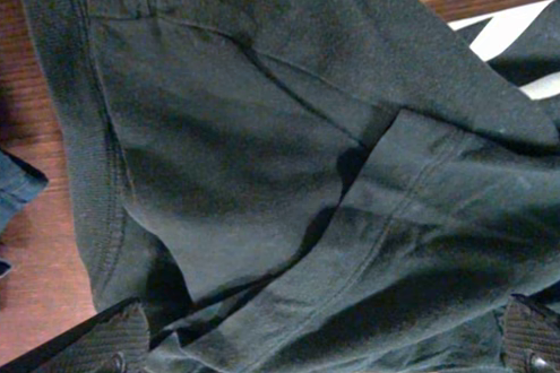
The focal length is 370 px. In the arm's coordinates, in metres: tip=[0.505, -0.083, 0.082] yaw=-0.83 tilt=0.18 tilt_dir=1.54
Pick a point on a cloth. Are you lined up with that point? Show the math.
Cloth: pixel (333, 187)
Where the gripper would land: (341, 235)
Gap right in the image ≈ -0.005 m
Gap up in the image ≈ 0.015 m
Image right, in the arm's axes = (cos(yaw), sin(yaw)) = (cos(-0.83), sin(-0.83)) = (0.675, -0.738)
Image up, in the arm's axes = (-sin(yaw), cos(yaw)) = (0.738, 0.675)
Move = gap right × image right + gap up × image up = -0.005 × (0.675, -0.738) + 0.015 × (0.738, 0.675) = (0.008, 0.014) m
Target = tip + move = (0.505, -0.083) + (0.008, 0.014) = (0.513, -0.069) m
Distance to move = √(0.008² + 0.014²) = 0.016 m
Lined up (within 0.02 m)? 0.016 < 0.02, so yes
